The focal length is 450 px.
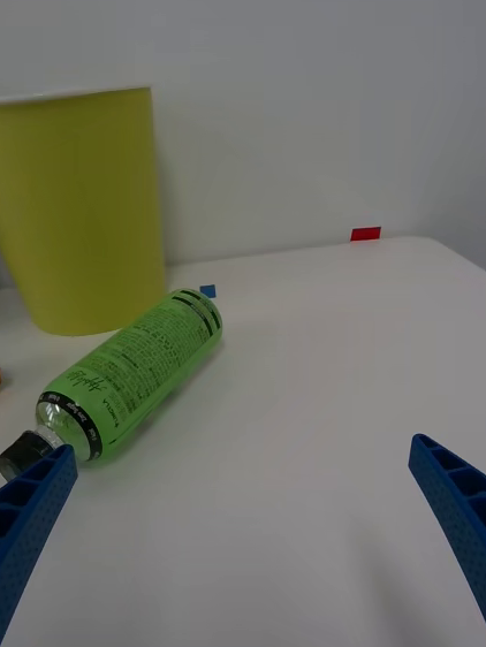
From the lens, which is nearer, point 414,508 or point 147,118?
point 414,508

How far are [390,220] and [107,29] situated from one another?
0.438 meters

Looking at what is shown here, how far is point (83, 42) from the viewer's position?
50.1cm

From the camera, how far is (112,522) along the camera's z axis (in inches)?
10.64

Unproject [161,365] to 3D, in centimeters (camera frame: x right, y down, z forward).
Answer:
(-6.0, 3.1, 33.5)

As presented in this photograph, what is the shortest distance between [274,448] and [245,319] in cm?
19.2

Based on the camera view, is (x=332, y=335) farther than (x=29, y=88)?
No

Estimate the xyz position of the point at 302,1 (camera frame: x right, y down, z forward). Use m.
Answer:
(0.067, -0.365, 0.505)

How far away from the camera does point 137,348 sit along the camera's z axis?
33.0 centimetres

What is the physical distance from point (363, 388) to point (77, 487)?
223 mm

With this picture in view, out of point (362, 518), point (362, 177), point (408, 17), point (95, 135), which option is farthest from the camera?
point (362, 177)

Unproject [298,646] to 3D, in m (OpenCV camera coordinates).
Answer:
(0.025, 0.147, 0.203)

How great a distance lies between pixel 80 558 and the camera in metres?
0.250

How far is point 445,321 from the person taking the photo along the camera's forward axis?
17.50 inches

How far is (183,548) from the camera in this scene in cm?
25.1

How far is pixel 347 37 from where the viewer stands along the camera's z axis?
20.83 inches

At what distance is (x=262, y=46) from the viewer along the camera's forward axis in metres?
0.524

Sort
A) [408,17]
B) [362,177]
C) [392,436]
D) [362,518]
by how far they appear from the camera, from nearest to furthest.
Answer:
1. [362,518]
2. [392,436]
3. [408,17]
4. [362,177]

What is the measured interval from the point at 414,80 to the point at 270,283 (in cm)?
31.6

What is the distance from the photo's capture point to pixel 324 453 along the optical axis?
12.02 inches

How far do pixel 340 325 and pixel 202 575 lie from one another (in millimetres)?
280

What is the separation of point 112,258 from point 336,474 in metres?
0.294

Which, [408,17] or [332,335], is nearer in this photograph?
[332,335]
